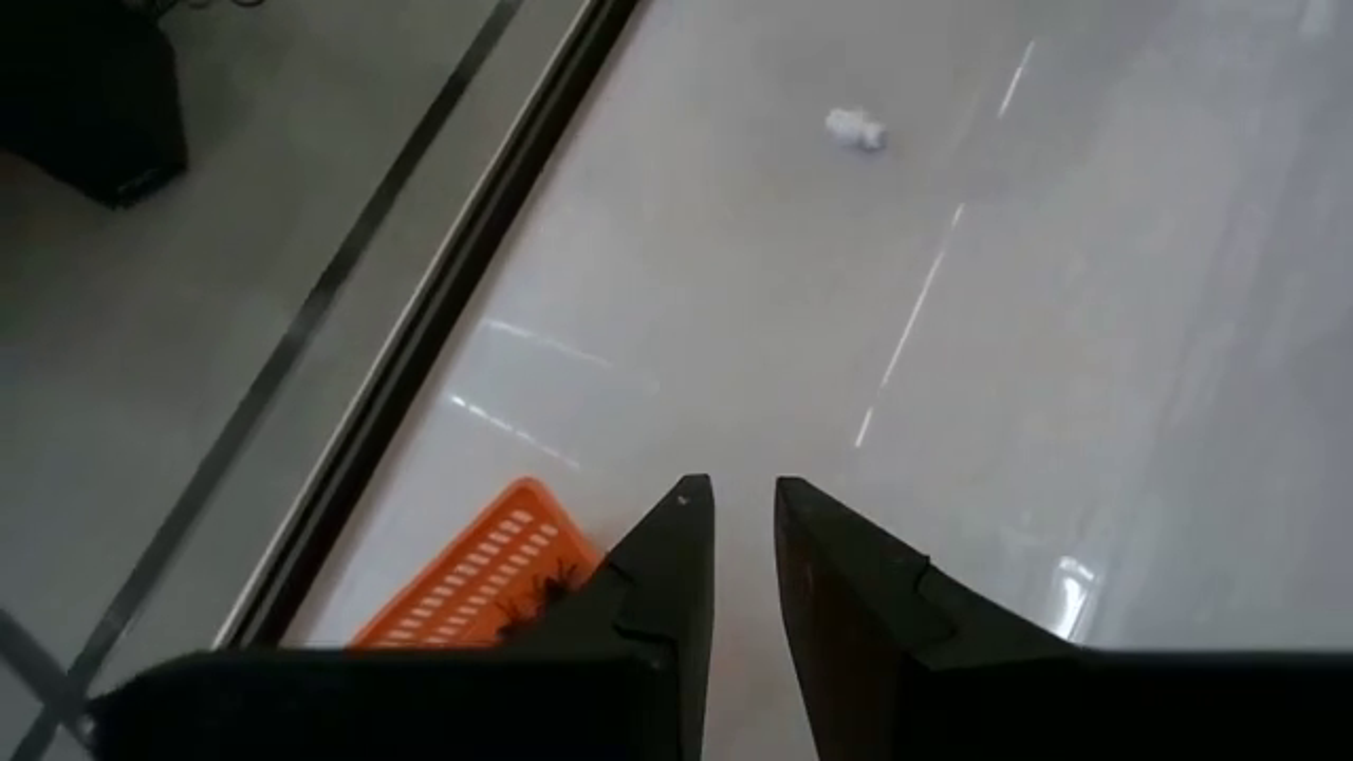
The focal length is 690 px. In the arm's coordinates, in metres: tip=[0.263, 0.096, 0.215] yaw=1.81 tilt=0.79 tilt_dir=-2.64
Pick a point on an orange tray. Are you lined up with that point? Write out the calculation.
Orange tray: at (472, 595)
Going straight down, the gripper lands at: (832, 618)
Error right in the picture ~ -0.167 m
Error up in the picture ~ 0.012 m
Picture right, in the arm's axes = (cos(yaw), sin(yaw)) = (cos(1.81), sin(1.81)) = (-0.237, 0.972)
Picture up, in the arm's axes = (-sin(yaw), cos(yaw)) = (-0.972, -0.237)
Move = error right * picture right + error up * picture up = -0.167 * (-0.237, 0.972) + 0.012 * (-0.972, -0.237) = (0.028, -0.165) m
New position = tip + move = (0.263, 0.096) + (0.028, -0.165) = (0.291, -0.069) m
Length of the move = sqrt(0.028**2 + (-0.165)**2) = 0.167 m
Lined up (within 0.02 m)? 0.167 >= 0.02, so no
